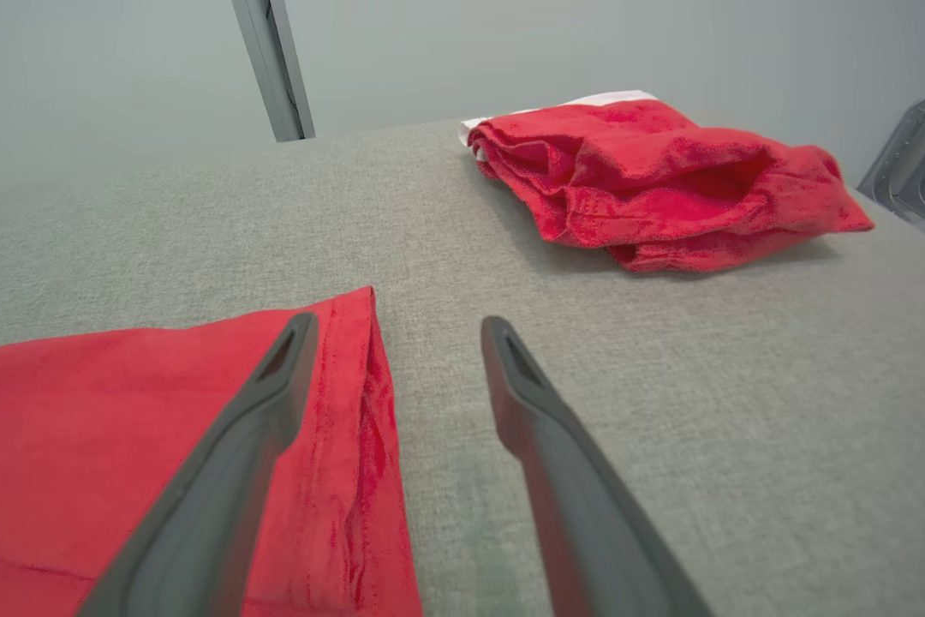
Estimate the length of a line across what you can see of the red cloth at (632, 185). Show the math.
Physical span ≈ 14.8 cm
Endpoints: (509, 185), (843, 185)
Span in the image = 843 - 509 = 334 px
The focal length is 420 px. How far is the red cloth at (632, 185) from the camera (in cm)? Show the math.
Depth = focal length × physical span / span in the image = 420 × 14.8 / 334 = 18.6 cm
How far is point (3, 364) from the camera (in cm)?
17.8
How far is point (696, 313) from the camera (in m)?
0.18
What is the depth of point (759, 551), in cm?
11.9
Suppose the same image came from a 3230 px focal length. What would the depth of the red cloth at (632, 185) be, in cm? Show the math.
Depth = focal length × physical span / span in the image = 3230 × 14.8 / 334 = 143.1 cm
